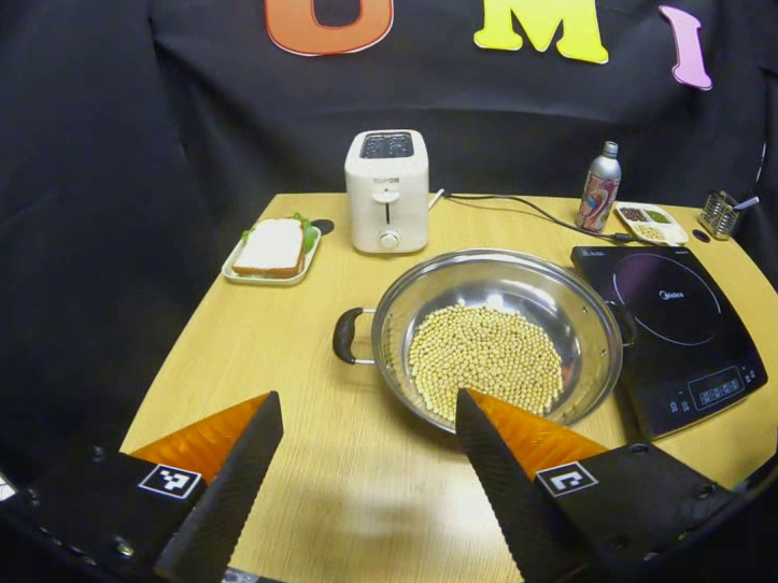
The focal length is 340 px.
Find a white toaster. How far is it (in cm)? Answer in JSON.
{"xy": [389, 158], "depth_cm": 46.7}
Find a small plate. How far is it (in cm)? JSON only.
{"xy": [240, 279], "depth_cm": 46.9}
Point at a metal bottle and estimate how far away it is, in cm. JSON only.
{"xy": [604, 174], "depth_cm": 46.3}
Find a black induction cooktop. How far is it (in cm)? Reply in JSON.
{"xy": [651, 271], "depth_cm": 37.1}
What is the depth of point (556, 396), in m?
0.28
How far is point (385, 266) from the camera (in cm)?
49.8
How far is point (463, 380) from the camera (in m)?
0.32
